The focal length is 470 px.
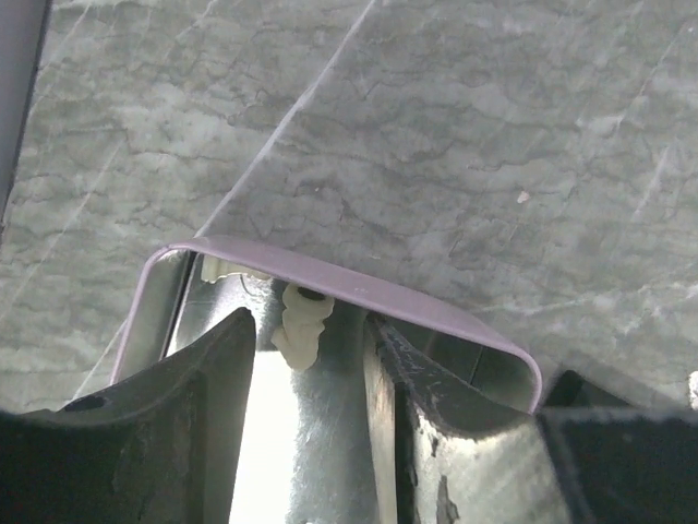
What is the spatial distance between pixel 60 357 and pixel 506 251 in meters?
0.174

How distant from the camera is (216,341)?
11.2 cm

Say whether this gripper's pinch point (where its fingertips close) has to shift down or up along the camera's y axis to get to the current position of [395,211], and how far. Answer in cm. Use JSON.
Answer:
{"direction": "up", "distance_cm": 3.7}

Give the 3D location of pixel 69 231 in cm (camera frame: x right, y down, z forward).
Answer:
(-10.5, -1.1, 17.0)

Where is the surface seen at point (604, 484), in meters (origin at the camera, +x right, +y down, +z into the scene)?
(0.017, 0.015, 0.032)

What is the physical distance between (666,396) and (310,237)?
15.1 centimetres

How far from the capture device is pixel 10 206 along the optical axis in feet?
0.557

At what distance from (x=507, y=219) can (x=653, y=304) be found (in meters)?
0.065

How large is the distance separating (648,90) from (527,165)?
0.051 metres

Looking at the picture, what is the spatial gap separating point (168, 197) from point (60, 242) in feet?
0.147

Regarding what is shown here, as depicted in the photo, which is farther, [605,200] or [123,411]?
[605,200]

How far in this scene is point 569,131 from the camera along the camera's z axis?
175 millimetres

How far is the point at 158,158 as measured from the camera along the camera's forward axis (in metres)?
0.169

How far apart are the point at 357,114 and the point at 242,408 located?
0.108 metres

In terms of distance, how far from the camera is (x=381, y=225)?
17.5 centimetres

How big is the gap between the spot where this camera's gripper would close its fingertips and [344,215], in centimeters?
4.5

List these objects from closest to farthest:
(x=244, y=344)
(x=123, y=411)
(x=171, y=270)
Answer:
(x=123, y=411)
(x=244, y=344)
(x=171, y=270)

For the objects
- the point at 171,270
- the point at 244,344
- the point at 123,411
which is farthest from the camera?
the point at 171,270

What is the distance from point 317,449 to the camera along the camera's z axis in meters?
0.181

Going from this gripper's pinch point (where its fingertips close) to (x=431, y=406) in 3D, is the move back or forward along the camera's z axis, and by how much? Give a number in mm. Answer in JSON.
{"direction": "back", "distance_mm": 72}

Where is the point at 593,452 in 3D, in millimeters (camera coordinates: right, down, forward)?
(17, 13, 33)

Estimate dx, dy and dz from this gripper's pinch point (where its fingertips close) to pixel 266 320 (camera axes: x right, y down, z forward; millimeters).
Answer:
(-18, 3, 26)

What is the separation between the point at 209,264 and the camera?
0.170 meters

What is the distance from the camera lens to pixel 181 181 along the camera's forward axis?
0.558ft

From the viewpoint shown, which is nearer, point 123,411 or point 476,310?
point 123,411

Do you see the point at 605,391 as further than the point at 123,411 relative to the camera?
Yes

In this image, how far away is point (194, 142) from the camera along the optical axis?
16.9cm
